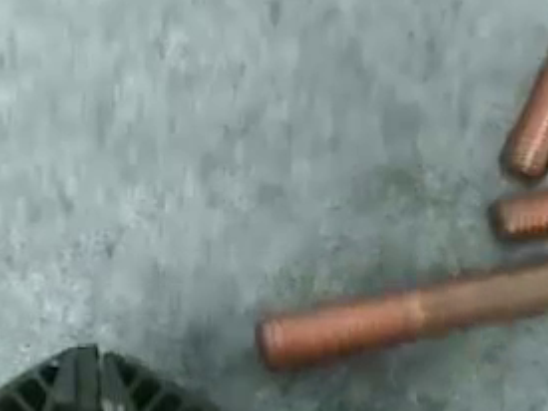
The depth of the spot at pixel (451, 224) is 19 cm.
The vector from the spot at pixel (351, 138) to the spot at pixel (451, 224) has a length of 3 cm.
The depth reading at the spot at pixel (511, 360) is 18 cm.
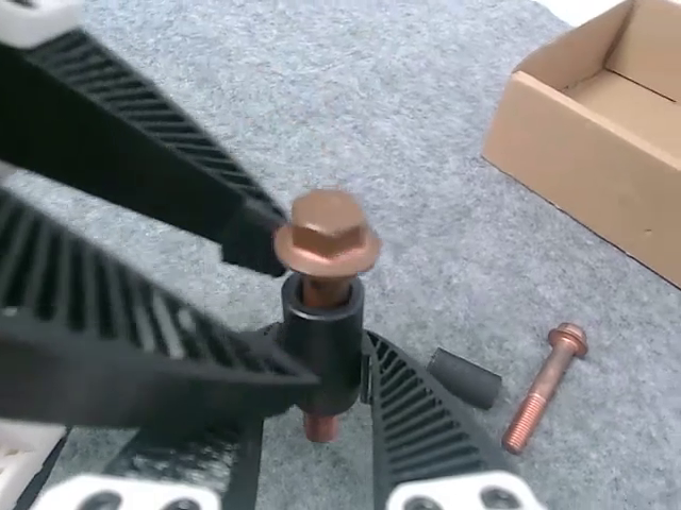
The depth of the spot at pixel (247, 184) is 10 cm.
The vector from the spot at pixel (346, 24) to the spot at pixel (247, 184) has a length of 39 cm.
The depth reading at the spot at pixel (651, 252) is 29 cm.
